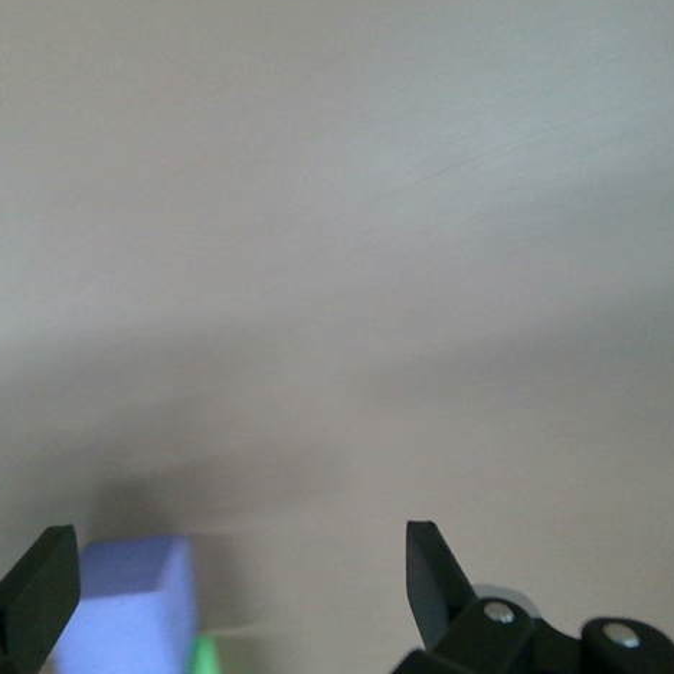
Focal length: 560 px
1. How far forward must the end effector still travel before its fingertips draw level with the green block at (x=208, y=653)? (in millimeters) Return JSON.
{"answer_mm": 153}
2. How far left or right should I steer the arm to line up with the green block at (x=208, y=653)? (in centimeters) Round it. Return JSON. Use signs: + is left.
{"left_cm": 3}
